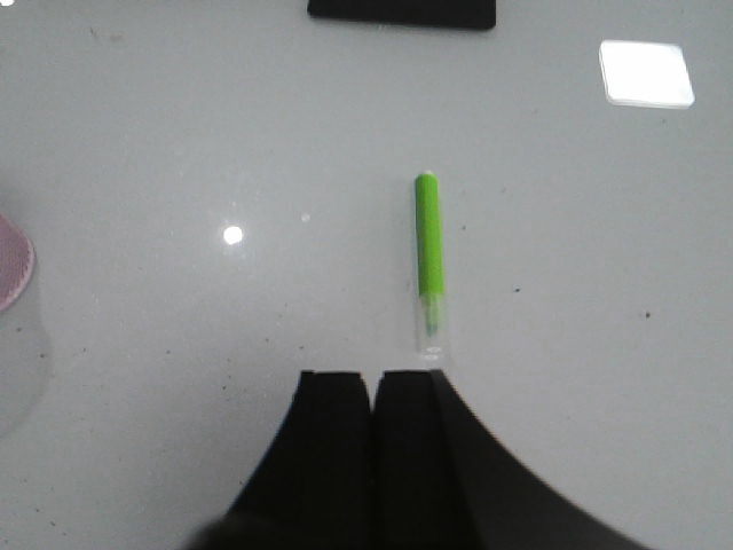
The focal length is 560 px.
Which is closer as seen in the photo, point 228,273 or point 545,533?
point 545,533

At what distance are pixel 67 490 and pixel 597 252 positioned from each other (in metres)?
0.346

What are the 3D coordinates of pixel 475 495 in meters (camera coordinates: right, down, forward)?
(0.016, 0.033, 0.080)

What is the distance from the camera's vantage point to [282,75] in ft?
1.492

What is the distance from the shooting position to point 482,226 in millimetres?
386

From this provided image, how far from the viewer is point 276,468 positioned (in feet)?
0.285

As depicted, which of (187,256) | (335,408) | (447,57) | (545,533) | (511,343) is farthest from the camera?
(447,57)

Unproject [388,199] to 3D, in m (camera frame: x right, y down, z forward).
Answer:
(0.018, -0.044, 0.397)

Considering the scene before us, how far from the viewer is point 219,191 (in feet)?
1.305

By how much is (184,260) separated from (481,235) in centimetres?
19.8

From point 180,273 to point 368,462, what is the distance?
0.991 feet

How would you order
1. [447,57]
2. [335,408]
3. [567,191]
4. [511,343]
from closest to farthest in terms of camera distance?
[335,408] → [511,343] → [567,191] → [447,57]

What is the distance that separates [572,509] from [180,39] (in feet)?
1.594

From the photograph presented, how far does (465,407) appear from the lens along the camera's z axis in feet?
0.343

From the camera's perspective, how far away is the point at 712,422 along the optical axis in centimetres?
32.4

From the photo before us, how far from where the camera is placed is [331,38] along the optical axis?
476 mm

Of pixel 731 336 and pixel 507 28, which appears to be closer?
pixel 731 336

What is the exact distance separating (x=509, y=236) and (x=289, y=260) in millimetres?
149

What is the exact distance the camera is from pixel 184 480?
30.6 cm

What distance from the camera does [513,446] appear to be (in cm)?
31.6

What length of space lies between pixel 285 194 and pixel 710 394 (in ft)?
0.964

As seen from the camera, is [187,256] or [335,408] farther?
[187,256]

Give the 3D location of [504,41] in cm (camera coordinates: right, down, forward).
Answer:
(11.9, -18.5, 47.7)
